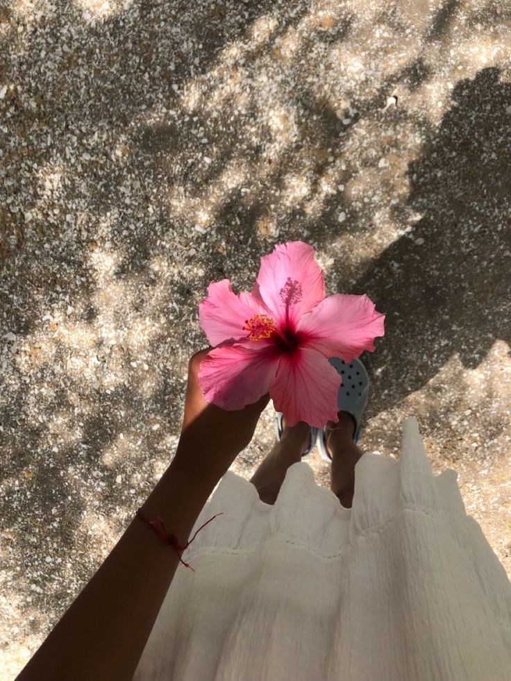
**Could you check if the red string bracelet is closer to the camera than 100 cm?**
Yes

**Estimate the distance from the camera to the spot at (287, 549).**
67.8 cm

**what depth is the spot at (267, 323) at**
68.0 cm

